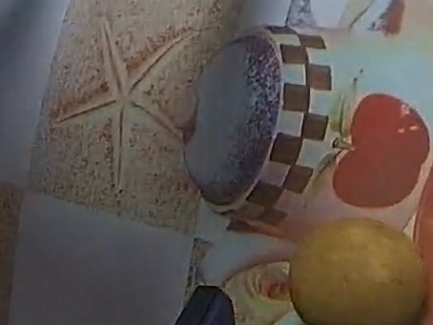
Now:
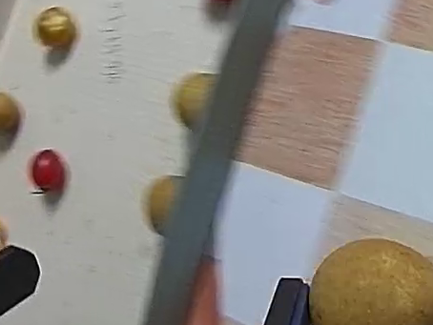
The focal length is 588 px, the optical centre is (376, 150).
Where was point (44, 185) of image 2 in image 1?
out of view
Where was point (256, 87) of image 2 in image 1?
out of view
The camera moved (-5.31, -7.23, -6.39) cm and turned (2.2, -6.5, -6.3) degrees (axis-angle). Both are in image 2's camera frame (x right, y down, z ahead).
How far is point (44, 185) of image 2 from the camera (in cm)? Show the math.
Same point in image 1: out of view, so can't triangulate
Estimated depth ~ 26.5 cm
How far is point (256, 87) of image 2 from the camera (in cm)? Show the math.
Same point in image 1: out of view, so can't triangulate
Estimated depth ~ 25.8 cm
